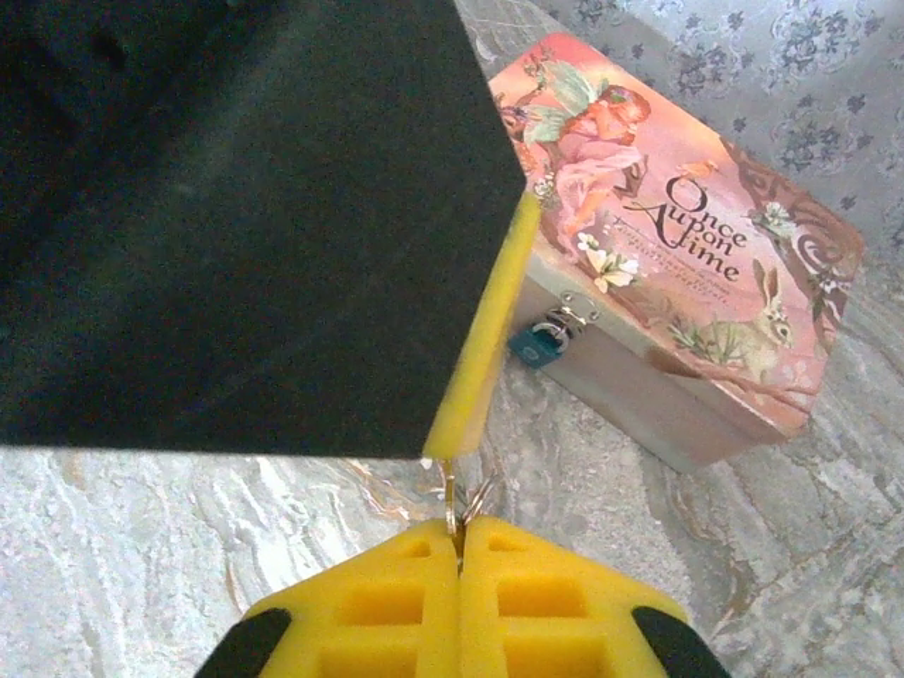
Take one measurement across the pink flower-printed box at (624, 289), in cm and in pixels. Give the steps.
Actual size ≈ 19.2 cm
Edges: (562, 382), (725, 139)
Size in pixels = sqrt((725 - 562)^2 + (382 - 139)^2) = 293 px
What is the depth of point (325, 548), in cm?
26.9
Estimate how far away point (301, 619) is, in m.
0.063
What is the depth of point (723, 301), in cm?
29.2
